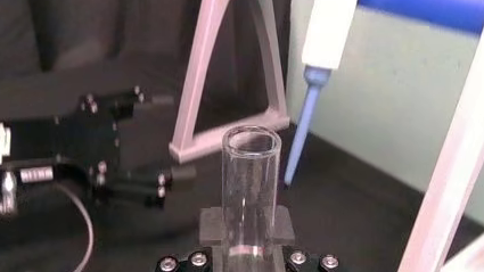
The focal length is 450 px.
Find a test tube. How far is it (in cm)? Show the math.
Position in the image: (262, 171)
Edge pixels: (223, 219), (273, 219)
Apparent span = 273 - 223 = 50 px
Real span: about 1.6 cm
Depth = focal length * real span / apparent span = 450 * 1.6 / 50 = 14.4 cm
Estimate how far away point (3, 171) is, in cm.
30.0
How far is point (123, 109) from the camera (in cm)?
36.8
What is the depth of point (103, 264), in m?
0.369
